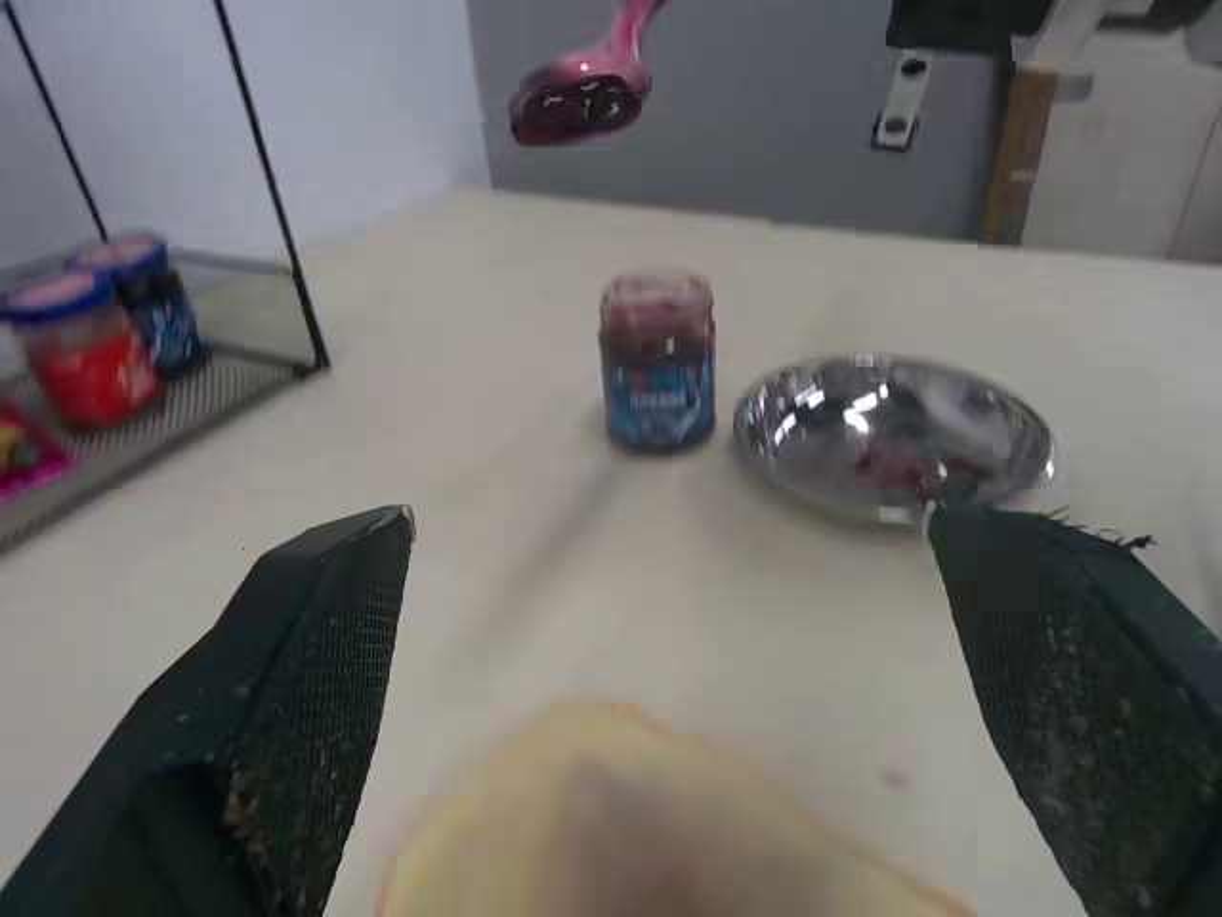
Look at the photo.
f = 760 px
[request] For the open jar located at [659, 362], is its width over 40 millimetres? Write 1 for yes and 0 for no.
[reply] 1
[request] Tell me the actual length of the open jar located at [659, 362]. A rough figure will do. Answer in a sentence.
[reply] It's about 87 millimetres long.
